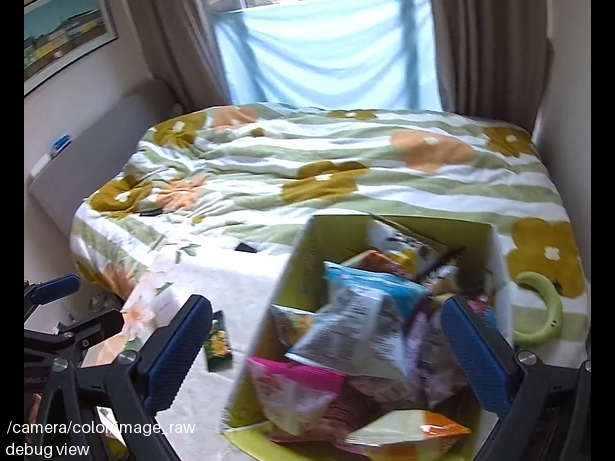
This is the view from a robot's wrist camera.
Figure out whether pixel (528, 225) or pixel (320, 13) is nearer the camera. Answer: Pixel (528, 225).
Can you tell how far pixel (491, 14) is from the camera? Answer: Approximately 70.6 cm.
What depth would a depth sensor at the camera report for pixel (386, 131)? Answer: Approximately 99.1 cm.
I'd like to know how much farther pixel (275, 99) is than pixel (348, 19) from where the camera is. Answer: Approximately 47.8 cm.
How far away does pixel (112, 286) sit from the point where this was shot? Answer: Approximately 92.4 cm.
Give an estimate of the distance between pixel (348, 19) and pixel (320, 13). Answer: Approximately 15.7 cm.
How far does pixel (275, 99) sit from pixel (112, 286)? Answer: Approximately 139.3 cm.
